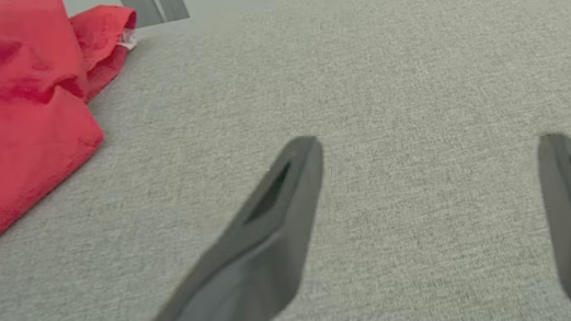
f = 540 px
**Question:** Compute the depth of the spot at (186,178) in camera coordinates.
A: 27.8 cm
B: 17.6 cm
**Answer:** A

**Question:** How far from the camera would you say the spot at (260,89) is?
A: 16.5 cm
B: 32.3 cm
C: 63.2 cm
**Answer:** B

**Question:** What is the distance between the camera and the spot at (99,105)?
A: 35.4 cm
B: 159.6 cm
C: 75.2 cm
**Answer:** A

**Question:** At what distance from the camera does the spot at (287,39) appear?
A: 74.5 cm
B: 149.9 cm
C: 18.4 cm
D: 37.0 cm
**Answer:** D

**Question:** Say the depth of the spot at (295,20).
A: 99.0 cm
B: 156.2 cm
C: 39.8 cm
D: 62.8 cm
**Answer:** C

